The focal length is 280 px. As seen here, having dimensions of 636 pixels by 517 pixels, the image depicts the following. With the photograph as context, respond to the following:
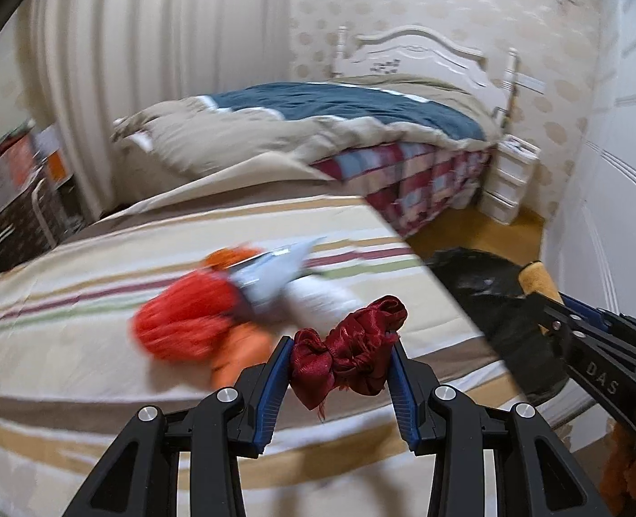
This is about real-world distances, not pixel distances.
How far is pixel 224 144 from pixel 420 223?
78.7 centimetres

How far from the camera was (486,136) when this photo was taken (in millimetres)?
1223

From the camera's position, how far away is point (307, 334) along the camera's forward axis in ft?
0.377

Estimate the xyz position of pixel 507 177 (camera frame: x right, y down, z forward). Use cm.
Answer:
(120.8, -54.3, 142.8)

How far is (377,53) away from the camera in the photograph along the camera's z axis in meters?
1.871

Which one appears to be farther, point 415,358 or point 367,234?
point 367,234

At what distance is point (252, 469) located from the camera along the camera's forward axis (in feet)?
0.405

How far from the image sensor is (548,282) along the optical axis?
141mm

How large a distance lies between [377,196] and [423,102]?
44.07 inches

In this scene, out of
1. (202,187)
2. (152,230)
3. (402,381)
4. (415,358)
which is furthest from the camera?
(202,187)

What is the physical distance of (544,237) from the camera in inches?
59.02

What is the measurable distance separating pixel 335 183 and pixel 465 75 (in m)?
1.972

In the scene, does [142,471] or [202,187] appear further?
[202,187]

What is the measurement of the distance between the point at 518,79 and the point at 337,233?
2.099 metres

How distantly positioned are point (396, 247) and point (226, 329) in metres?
0.192

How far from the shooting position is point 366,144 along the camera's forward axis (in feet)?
1.930

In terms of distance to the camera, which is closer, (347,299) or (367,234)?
(347,299)

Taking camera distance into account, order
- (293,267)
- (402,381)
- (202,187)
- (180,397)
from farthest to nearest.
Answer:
(202,187) → (293,267) → (180,397) → (402,381)

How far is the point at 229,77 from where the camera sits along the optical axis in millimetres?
1760

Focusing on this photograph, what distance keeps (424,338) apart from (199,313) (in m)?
0.165

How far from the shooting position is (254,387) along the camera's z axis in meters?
0.081

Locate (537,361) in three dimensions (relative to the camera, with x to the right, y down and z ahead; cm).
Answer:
(33.2, 15.3, 29.9)

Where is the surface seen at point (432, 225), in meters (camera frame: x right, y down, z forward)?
(0.654, -0.196, 1.493)
